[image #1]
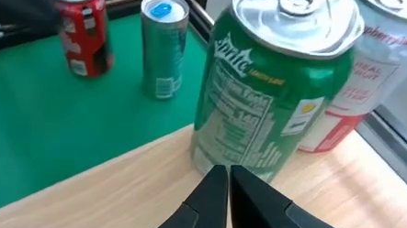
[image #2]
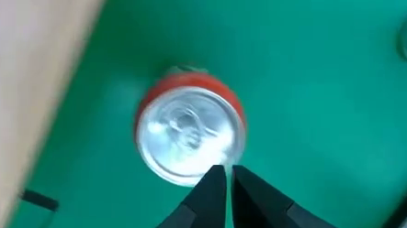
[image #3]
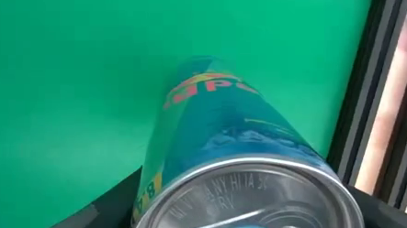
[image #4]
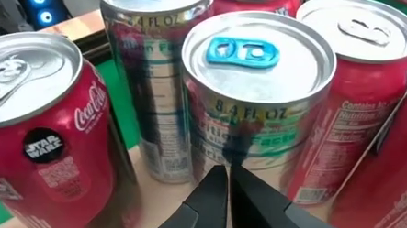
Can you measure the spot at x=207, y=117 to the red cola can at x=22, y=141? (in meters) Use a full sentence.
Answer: The vector from the spot at x=207, y=117 to the red cola can at x=22, y=141 has a length of 0.064 m.
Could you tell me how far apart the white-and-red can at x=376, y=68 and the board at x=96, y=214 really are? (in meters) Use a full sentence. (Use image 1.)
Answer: The distance separating the white-and-red can at x=376, y=68 and the board at x=96, y=214 is roughly 0.184 m.
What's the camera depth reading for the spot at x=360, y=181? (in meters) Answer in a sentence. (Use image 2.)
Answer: The camera's distance to the spot at x=360, y=181 comes out to 0.319 m.
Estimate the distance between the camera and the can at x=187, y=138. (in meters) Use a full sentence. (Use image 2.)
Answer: The distance between the lens and the can at x=187, y=138 is 0.162 m.
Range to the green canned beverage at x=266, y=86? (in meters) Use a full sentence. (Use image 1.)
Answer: From the lens, the green canned beverage at x=266, y=86 is about 0.116 m away.
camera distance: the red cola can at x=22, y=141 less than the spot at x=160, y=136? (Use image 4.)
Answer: Yes.
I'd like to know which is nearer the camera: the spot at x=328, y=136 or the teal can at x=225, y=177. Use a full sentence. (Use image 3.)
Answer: Of the spot at x=328, y=136 and the teal can at x=225, y=177, nearest the camera position is the teal can at x=225, y=177.
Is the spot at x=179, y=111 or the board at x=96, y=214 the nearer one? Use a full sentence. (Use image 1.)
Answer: Between the spot at x=179, y=111 and the board at x=96, y=214, the one more in the foreground is the board at x=96, y=214.
